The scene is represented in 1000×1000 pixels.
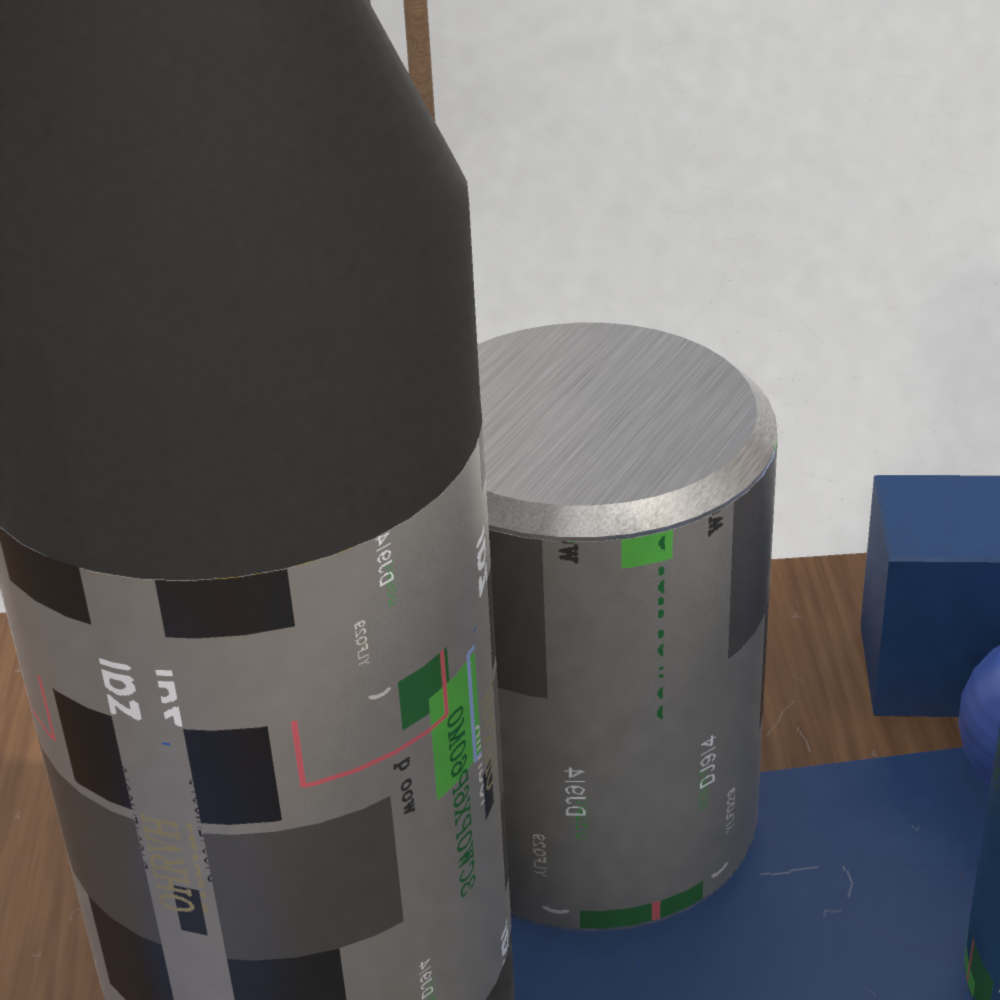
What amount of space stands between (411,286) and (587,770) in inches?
5.73

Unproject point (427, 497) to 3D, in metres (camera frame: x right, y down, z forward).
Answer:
(-0.010, 0.000, 0.253)

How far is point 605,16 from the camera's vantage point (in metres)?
2.630

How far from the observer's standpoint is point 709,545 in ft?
1.083

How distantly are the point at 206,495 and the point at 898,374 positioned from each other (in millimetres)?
1613

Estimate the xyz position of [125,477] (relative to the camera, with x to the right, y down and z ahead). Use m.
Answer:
(-0.048, -0.003, 0.233)

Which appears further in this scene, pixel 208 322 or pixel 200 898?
pixel 200 898

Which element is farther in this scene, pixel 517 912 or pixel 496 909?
pixel 517 912

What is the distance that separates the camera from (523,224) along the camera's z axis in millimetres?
2089

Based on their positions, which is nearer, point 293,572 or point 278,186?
point 278,186

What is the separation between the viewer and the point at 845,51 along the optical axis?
2480 mm

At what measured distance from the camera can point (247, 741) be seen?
0.259 metres

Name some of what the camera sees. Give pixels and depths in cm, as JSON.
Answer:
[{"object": "can", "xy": [626, 616], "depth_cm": 33.1}]

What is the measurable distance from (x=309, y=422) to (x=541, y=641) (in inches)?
4.49

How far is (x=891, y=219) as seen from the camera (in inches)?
81.09

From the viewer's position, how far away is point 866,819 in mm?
408

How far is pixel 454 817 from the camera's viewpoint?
289 mm
